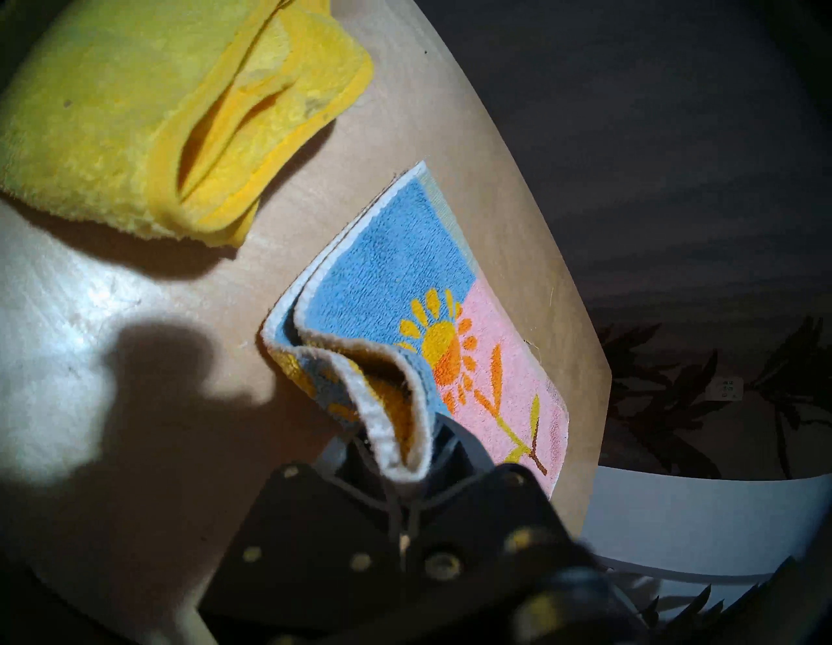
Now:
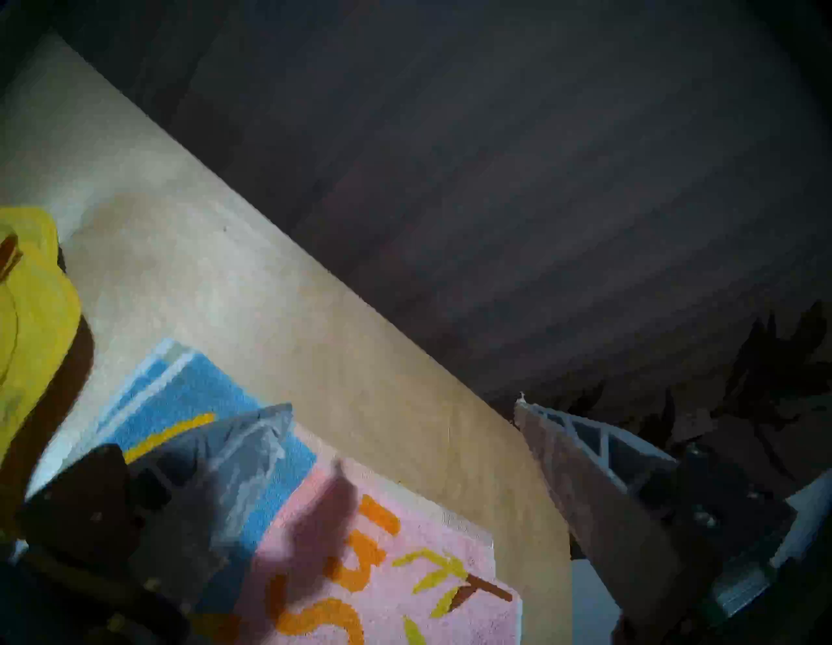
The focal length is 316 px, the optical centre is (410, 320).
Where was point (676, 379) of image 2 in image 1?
[724, 345]
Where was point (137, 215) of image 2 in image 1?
[363, 11]
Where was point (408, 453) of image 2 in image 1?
[523, 295]
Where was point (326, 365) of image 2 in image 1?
[484, 196]
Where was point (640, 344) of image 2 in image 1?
[706, 299]
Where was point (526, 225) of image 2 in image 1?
[644, 143]
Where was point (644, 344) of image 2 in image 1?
[710, 300]
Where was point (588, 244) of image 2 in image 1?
[695, 183]
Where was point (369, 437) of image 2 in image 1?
[503, 268]
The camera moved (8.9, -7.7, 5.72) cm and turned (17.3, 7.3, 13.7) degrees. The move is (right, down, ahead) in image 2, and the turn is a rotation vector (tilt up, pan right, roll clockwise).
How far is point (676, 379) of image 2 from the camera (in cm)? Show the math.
In image 1: (724, 345)
Lens distortion: too large to triangulate
Estimated depth ≈ 106.0 cm
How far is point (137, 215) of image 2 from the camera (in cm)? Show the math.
In image 1: (363, 11)
Lens distortion: too large to triangulate
Estimated depth ≈ 20.7 cm
